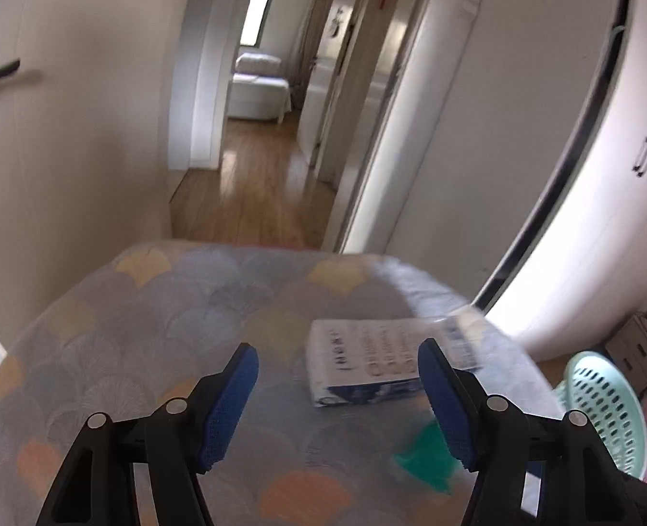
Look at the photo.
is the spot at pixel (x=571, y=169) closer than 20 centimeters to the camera No.
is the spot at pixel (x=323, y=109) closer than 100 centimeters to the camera No.
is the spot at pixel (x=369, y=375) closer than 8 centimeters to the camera No.
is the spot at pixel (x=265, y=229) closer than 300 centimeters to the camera Yes.
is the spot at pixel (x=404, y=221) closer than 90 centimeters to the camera No.
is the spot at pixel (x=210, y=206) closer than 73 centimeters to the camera No.
